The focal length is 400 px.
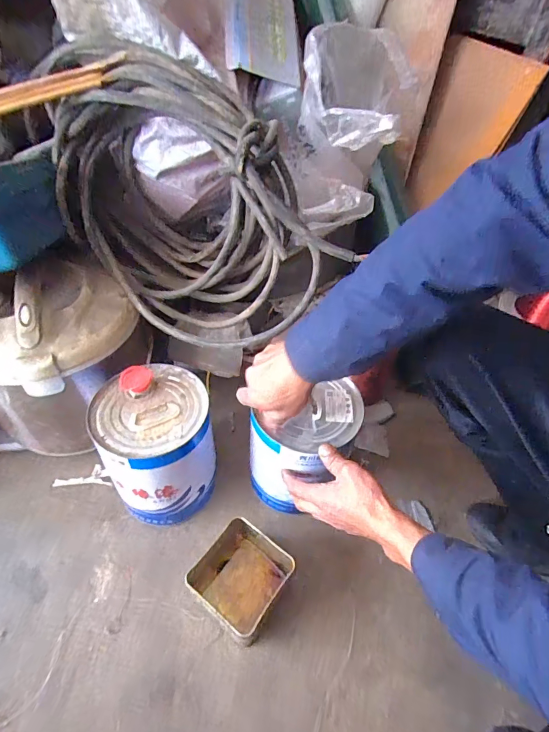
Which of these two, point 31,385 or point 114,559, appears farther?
point 114,559

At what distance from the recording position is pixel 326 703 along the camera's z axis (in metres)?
0.522

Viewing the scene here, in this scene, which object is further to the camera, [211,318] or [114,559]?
[211,318]

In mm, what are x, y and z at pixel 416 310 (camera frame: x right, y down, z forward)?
(120, -47, 335)

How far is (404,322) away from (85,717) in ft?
2.037

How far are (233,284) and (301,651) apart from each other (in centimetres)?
57.6

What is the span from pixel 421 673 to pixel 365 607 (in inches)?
4.07

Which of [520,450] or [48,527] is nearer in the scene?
[520,450]

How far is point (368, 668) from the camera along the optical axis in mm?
549

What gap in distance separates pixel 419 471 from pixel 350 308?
53.0cm

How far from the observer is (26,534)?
648 mm

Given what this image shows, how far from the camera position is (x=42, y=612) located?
0.577m

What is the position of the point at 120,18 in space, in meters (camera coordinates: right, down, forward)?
(-0.211, -0.476, 0.542)

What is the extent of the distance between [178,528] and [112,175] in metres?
0.609

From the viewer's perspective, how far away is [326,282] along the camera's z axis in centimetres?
81.2

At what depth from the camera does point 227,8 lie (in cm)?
66.2

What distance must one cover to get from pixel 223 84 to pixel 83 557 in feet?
2.494

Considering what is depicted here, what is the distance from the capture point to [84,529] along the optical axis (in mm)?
653

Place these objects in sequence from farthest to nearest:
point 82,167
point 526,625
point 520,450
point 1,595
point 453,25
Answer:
point 453,25 > point 82,167 > point 1,595 > point 520,450 > point 526,625

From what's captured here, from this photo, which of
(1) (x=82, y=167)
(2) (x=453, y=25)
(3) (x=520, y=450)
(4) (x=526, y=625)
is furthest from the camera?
(2) (x=453, y=25)

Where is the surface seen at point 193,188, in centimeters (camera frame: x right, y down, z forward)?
(-14.4, -31.4, 70.0)

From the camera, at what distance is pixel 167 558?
62.7 centimetres

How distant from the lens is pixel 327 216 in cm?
61.2
